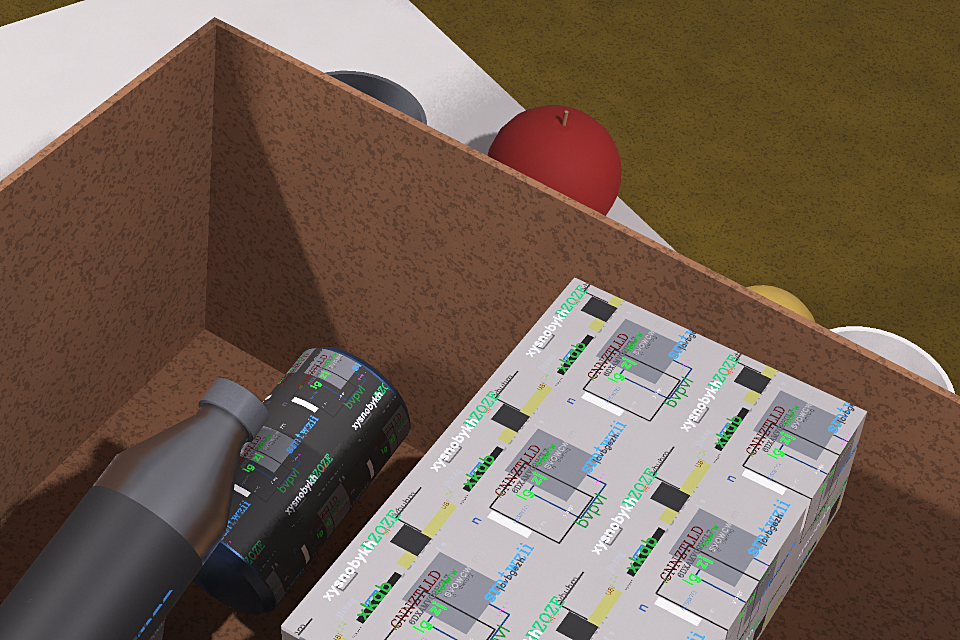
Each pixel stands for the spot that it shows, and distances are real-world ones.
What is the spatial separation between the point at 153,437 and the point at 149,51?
0.466 meters

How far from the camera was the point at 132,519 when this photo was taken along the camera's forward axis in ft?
2.573

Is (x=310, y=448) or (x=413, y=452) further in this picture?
(x=413, y=452)

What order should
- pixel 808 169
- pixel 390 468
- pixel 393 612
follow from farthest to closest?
1. pixel 808 169
2. pixel 390 468
3. pixel 393 612

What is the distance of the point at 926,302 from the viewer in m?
2.428

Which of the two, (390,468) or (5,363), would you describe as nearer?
(5,363)

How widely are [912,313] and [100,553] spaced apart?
1789mm

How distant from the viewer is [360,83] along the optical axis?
1103mm

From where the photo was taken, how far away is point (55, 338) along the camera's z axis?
90.3 centimetres

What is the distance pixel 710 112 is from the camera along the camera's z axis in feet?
8.662

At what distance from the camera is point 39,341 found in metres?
0.891

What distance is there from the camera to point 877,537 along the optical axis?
862 mm

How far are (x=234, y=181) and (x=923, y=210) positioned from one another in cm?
176.0

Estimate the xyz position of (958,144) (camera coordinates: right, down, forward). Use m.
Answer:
(0.689, -0.253, 2.666)

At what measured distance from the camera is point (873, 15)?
2857 millimetres

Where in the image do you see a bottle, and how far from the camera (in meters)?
(139, 530), 0.783 meters

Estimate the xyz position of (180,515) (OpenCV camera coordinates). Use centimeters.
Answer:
(-12.8, 8.4, 79.2)

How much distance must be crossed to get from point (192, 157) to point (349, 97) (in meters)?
0.108
